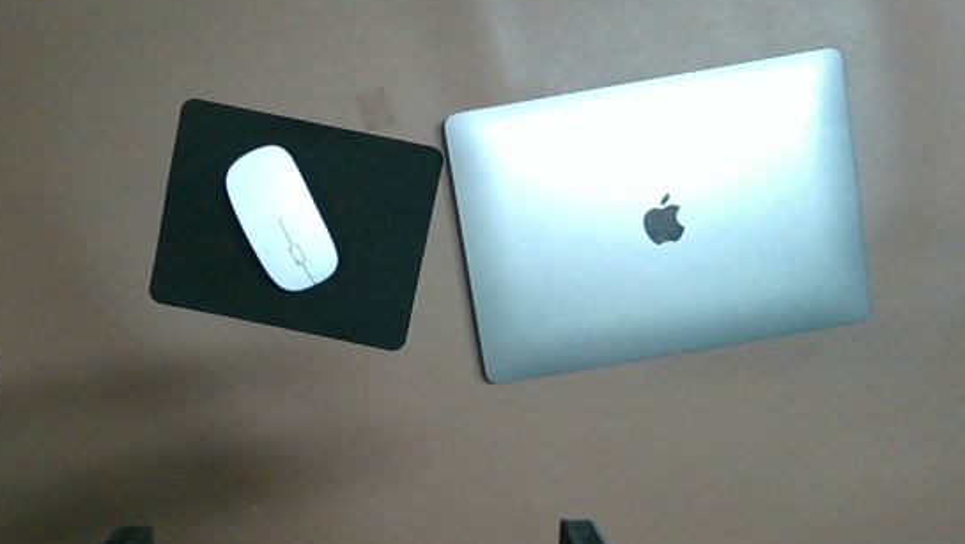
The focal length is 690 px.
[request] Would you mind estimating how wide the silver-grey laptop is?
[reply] 20.8 centimeters.
